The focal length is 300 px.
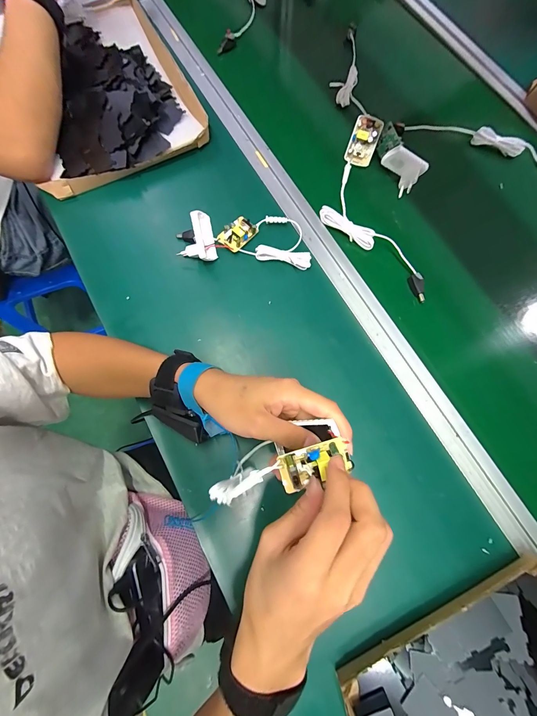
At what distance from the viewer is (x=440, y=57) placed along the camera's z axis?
832mm

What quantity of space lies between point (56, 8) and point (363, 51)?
0.762 metres

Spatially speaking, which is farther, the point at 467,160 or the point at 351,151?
the point at 467,160

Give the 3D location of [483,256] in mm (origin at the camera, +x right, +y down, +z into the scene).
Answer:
(422, -198, 597)

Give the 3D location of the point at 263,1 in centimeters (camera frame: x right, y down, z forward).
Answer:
(-1.0, -70.3, 60.1)

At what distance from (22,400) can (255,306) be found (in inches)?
10.71

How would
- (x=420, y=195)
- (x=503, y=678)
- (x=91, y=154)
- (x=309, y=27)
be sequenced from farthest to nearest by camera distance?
(x=309, y=27) → (x=420, y=195) → (x=91, y=154) → (x=503, y=678)

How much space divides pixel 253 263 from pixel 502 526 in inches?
17.15

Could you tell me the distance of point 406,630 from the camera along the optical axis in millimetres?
310

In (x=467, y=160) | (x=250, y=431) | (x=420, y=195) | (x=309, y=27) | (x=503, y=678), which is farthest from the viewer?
(x=309, y=27)

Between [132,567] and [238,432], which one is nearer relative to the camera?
[238,432]

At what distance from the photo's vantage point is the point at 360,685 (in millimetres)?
301

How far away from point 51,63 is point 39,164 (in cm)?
14.0

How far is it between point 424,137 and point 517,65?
52.9cm

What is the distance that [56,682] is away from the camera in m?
0.220

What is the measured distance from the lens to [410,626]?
312 millimetres

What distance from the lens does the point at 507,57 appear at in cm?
72.5

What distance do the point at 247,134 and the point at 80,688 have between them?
688mm

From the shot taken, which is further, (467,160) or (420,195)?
(420,195)

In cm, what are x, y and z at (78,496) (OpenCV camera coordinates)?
(-22.4, 16.3, 35.8)

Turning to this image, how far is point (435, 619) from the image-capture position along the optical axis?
30.3 cm

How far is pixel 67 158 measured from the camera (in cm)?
46.0

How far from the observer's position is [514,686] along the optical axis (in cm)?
28.4
